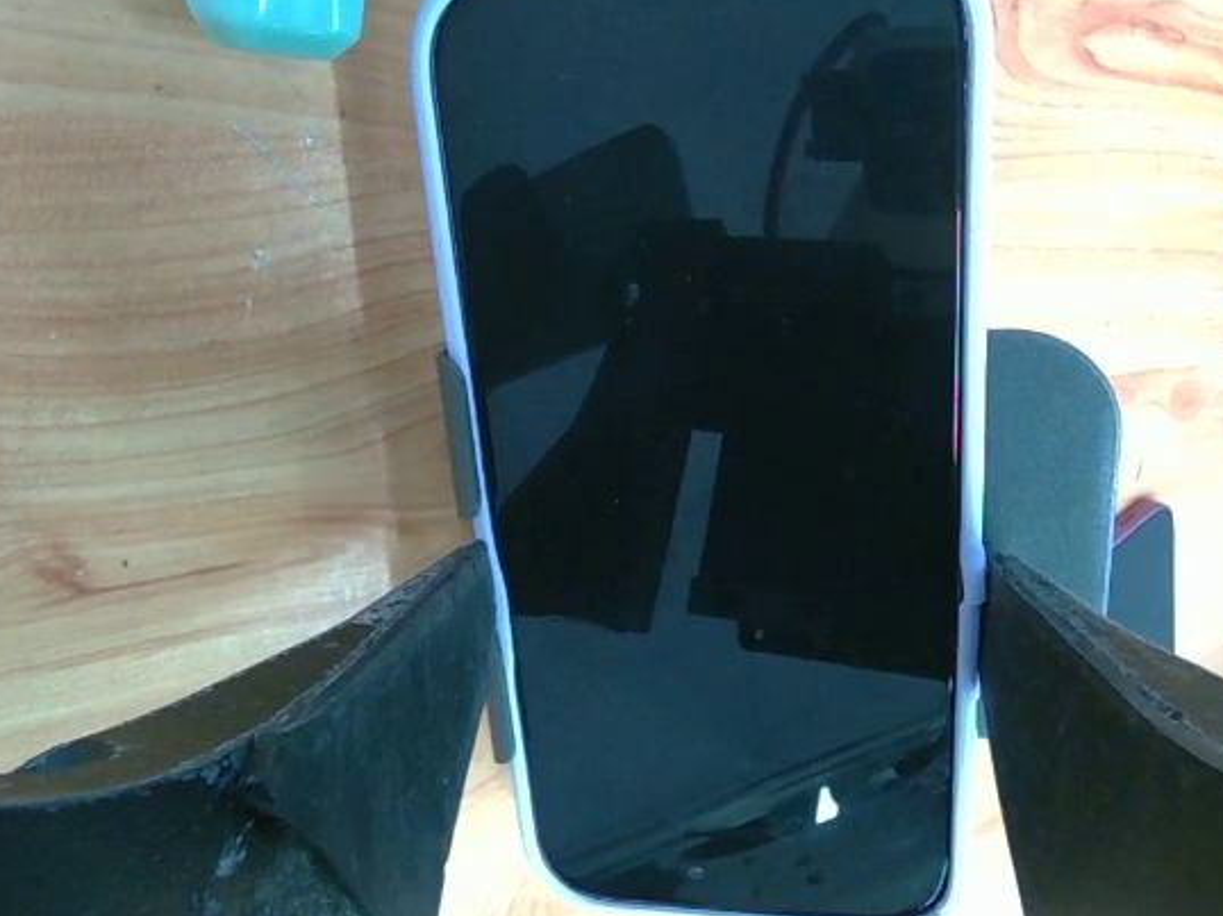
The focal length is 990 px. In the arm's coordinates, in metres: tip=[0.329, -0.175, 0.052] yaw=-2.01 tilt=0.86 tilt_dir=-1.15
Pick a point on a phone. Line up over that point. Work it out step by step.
Phone: at (703, 89)
Where the gripper would land: (736, 572)
Offset right in the image ≈ -0.010 m
Offset up in the image ≈ 0.068 m
Image right, in the arm's axes = (cos(yaw), sin(yaw)) = (cos(-2.01), sin(-2.01)) = (-0.425, -0.905)
Image up, in the arm's axes = (-sin(yaw), cos(yaw)) = (0.905, -0.425)
Move = offset right × image right + offset up × image up = -0.010 × (-0.425, -0.905) + 0.068 × (0.905, -0.425) = (0.066, -0.020) m
New position = tip + move = (0.329, -0.175) + (0.066, -0.020) = (0.395, -0.195) m
Distance to move = √(0.066² + (-0.020)²) = 0.069 m
Lined up already (within 0.02 m)? 0.069 ≥ 0.02, so no
